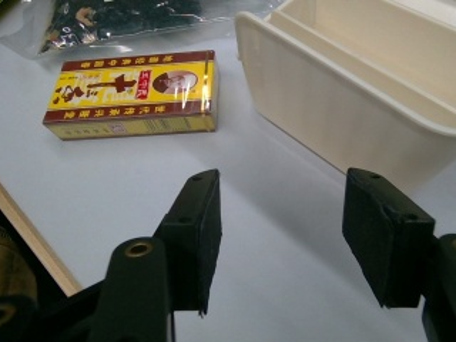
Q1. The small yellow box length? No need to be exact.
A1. That's around 120 millimetres.

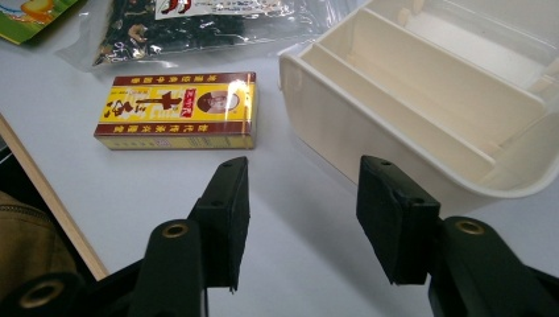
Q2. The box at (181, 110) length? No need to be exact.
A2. That's around 121 millimetres.

